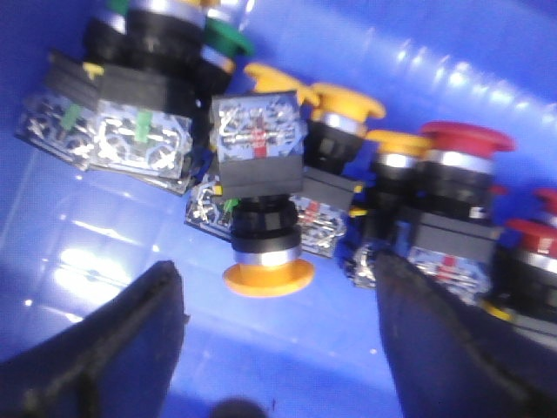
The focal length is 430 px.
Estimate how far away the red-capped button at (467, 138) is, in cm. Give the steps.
True size: about 1.1 cm
Edges: (465, 152), (470, 124)
Size in the image = sqrt((470 - 465)^2 + (152 - 124)^2) = 28 px
Depth = focal length * true size / size in the image = 430 * 1.1 / 28 = 16.9 cm
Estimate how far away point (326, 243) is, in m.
0.197
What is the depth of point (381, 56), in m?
0.220
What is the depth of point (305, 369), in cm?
22.6
